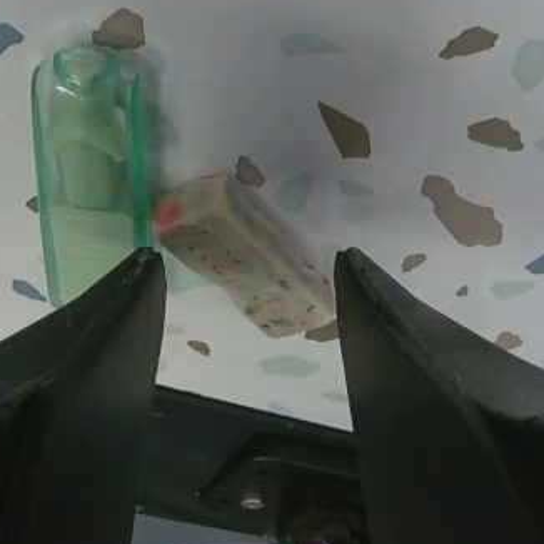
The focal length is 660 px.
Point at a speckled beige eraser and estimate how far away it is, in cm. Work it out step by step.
Location: (244, 252)
Edge pixels: (222, 287), (281, 219)
Size in pixels = √((281 - 222)² + (287 - 219)²) = 90 px
Physical size ≈ 2.2 cm
Distance = focal length × physical size / size in pixels = 660 × 2.2 / 90 = 16.1 cm
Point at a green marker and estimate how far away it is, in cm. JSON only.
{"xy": [87, 171], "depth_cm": 13.6}
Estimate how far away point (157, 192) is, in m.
0.156
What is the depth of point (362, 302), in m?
0.108
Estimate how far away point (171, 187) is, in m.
0.155
